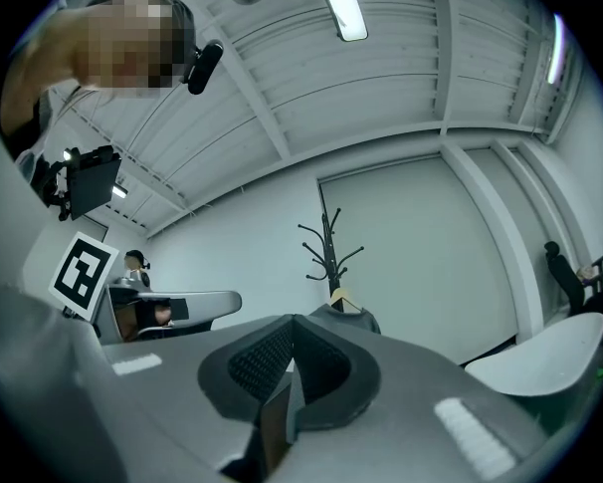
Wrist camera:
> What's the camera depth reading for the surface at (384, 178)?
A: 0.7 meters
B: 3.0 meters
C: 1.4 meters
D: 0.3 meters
C: 1.4 meters
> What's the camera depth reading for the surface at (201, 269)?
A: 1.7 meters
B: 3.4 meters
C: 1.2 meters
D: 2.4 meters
A: 1.7 meters
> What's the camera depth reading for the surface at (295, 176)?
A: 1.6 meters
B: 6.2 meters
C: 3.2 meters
A: 1.6 meters
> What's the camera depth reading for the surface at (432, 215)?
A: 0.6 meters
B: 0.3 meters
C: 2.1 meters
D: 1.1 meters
D: 1.1 meters
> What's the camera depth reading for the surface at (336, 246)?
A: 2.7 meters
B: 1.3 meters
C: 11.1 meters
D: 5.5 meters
B: 1.3 meters
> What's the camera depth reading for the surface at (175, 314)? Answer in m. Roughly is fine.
0.1 meters
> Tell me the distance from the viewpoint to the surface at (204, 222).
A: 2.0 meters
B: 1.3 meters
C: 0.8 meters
A: 2.0 meters
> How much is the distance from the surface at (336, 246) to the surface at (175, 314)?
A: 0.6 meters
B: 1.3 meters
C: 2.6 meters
B: 1.3 meters
